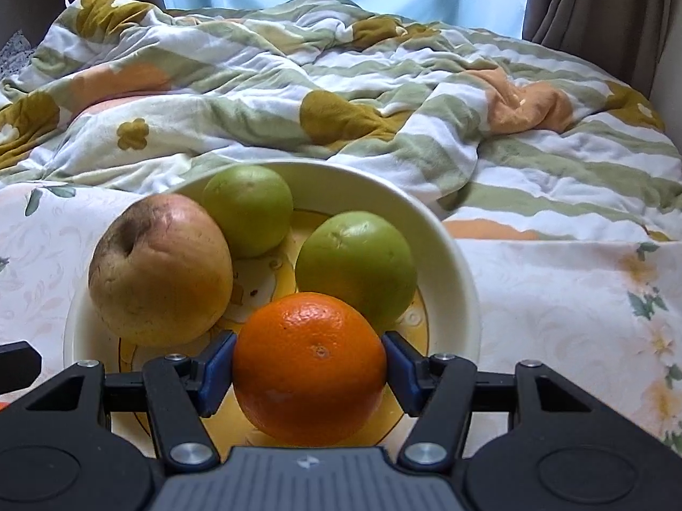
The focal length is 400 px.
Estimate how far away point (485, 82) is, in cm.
60.5
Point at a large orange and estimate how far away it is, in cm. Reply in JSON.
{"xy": [308, 359], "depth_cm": 10.9}
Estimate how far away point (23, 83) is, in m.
0.762
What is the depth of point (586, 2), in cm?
74.1
